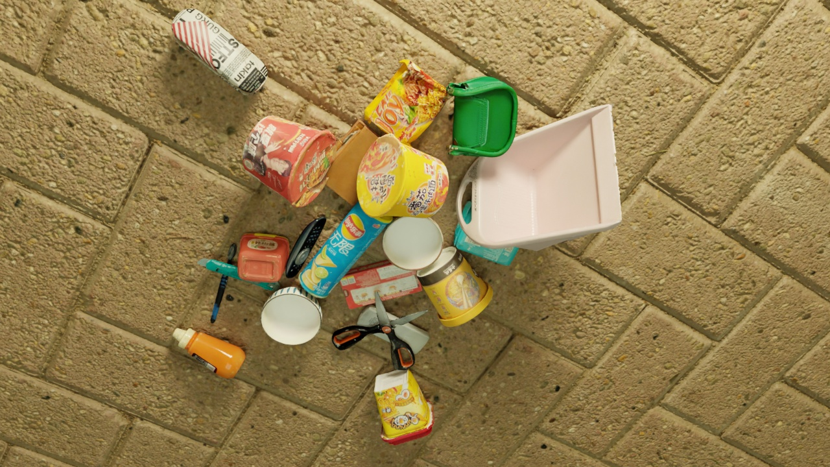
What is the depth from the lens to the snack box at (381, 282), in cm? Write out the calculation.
Opposite edges: (343, 290), (415, 271)
Actual size across the line of sight ≈ 14.8 cm
Size in the image = √((415 − 343)² + (290 − 271)²) = 74 px
Focal length ≈ 600 px
Distance = focal length × actual size / size in the image = 600 × 14.8 / 74 = 120.0 cm
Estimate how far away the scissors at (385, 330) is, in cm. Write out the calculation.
Opposite edges: (334, 331), (414, 362)
Actual size across the line of sight ≈ 17.3 cm
Size in the image = √((414 − 334)² + (362 − 331)²) = 86 px
Distance = focal length × actual size / size in the image = 600 × 17.3 / 86 = 120.7 cm
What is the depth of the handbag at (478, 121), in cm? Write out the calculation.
Opposite edges: (482, 76), (482, 156)
Actual size across the line of sight ≈ 13.7 cm
Size in the image = 156 − 76 = 80 px
Distance = focal length × actual size / size in the image = 600 × 13.7 / 80 = 102.8 cm
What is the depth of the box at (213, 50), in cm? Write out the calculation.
Opposite edges: (175, 15), (262, 87)
Actual size across the line of sight ≈ 18.4 cm
Size in the image = √((262 − 175)² + (87 − 15)²) = 113 px
Distance = focal length × actual size / size in the image = 600 × 18.4 / 113 = 97.7 cm
